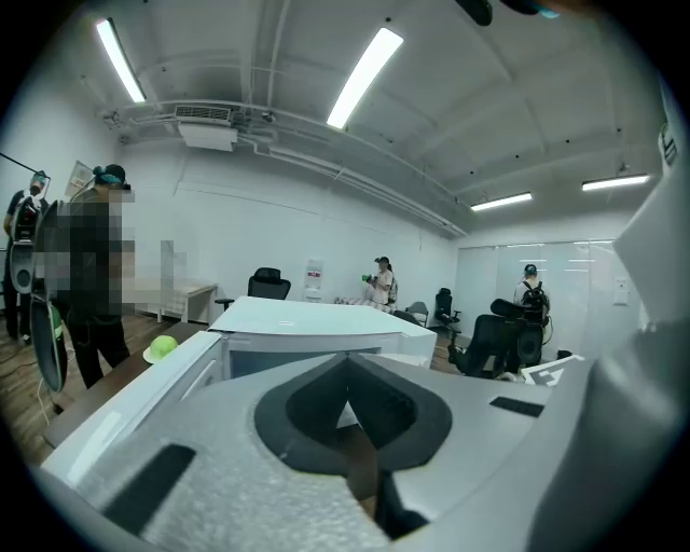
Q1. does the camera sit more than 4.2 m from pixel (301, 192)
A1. nope

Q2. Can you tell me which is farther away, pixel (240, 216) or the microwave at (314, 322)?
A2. pixel (240, 216)

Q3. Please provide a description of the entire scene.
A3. A fisheye camera looks across an indoor room with white walls, exposed ceiling pipes and long bright ceiling lights. Grey and black gripper parts fill the foreground, with a white box-like object just beyond them. Several people, some wearing caps, and a number of black office chairs are spread around the room.

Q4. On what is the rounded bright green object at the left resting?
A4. A brown table surface

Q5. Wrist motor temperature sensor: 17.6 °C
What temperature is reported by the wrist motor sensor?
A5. 17.6 °C

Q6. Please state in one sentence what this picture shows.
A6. The picture shows a wide-angle view from a gripper in a white-walled room, with a white box-like object in front and several people standing in the background.

